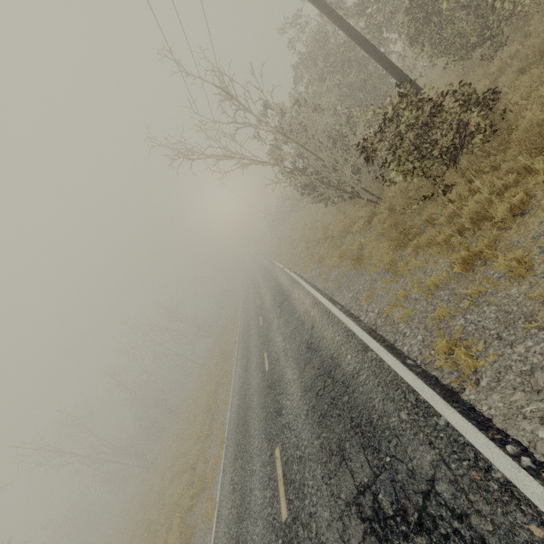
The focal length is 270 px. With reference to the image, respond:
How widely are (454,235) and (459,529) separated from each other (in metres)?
4.75

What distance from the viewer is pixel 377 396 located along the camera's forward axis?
4.88 metres

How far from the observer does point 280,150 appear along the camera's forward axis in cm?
1223

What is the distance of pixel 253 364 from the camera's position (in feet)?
44.2

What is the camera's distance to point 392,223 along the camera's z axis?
24.2ft

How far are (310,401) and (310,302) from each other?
4.81 metres

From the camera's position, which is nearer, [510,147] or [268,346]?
[510,147]

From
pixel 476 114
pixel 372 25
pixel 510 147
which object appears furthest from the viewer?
pixel 372 25

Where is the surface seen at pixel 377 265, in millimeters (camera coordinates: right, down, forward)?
(3096, -186, 7957)

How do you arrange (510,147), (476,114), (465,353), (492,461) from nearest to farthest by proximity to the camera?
(492,461) < (465,353) < (476,114) < (510,147)

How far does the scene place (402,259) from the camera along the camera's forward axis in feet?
22.9

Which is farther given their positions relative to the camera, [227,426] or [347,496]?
[227,426]

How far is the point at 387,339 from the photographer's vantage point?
5738mm

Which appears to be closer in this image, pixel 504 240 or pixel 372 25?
pixel 504 240

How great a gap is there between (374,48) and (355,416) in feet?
31.9

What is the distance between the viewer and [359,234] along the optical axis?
427 inches

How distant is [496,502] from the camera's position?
2689 mm

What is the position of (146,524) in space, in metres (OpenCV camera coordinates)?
(-7.27, 14.62, 15.77)

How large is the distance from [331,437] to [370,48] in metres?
10.2

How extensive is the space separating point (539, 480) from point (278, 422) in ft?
19.8

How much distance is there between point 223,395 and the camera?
1719cm
